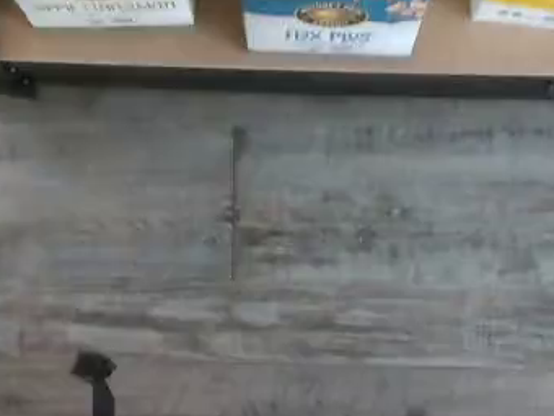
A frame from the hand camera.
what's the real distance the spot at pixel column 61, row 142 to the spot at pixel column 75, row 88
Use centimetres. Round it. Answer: They're about 5cm apart.
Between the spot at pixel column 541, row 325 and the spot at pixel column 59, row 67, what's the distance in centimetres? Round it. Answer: That's roughly 44cm.
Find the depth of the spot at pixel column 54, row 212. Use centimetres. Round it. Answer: It's about 84cm away.
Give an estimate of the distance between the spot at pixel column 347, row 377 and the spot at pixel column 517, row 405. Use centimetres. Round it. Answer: Around 14cm.
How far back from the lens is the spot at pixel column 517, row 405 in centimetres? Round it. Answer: Approximately 80cm.
